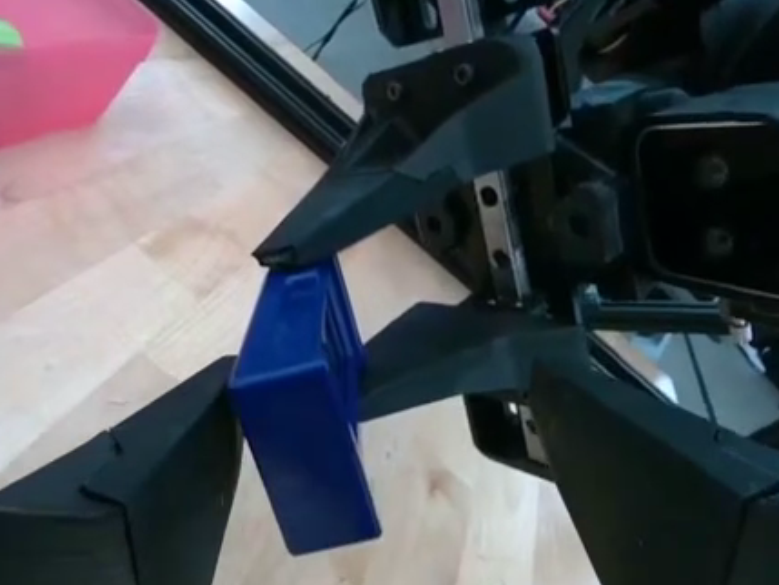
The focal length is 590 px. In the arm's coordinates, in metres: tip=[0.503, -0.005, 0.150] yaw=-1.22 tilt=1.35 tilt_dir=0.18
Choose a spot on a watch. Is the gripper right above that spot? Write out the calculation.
Watch: at (302, 402)
Where the gripper would land: (358, 401)
Offset right in the image ~ -0.018 m
Offset up in the image ~ -0.016 m
Image right, in the arm's axes = (cos(yaw), sin(yaw)) = (cos(-1.22), sin(-1.22)) = (0.344, -0.939)
Image up, in the arm's axes = (-sin(yaw), cos(yaw)) = (0.939, 0.344)
Move = offset right * image right + offset up * image up = -0.018 * (0.344, -0.939) + (-0.016) * (0.939, 0.344) = (-0.021, 0.011) m
New position = tip + move = (0.503, -0.005) + (-0.021, 0.011) = (0.482, 0.006) m
Length of the move = sqrt((-0.021)**2 + 0.011**2) = 0.024 m
Lined up (within 0.02 m)? 0.024 >= 0.02, so no
